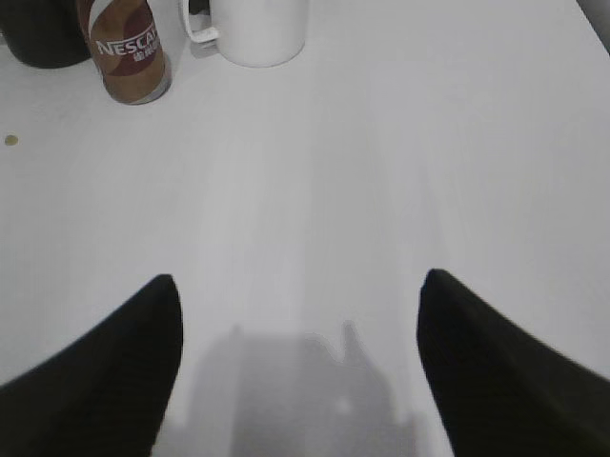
What's the fingertip-to-target distance if the target is the white mug, in m? Leave out the unit. Answer: 0.341
How far should I advance the hand so its fingertips are level with the bottle at 119,30, in m? Leave out the unit. Answer: 0.275
In the gripper's frame of reference, is the bottle at 119,30 up or down from the jaws' axis, and how much, in m? Leave out the unit. Positive means down. Answer: -0.051
What's the lateral misalignment of the bottle at 119,30 relative to the jaws, in m? Leave out the unit. Use signs: + is right. Answer: -0.129
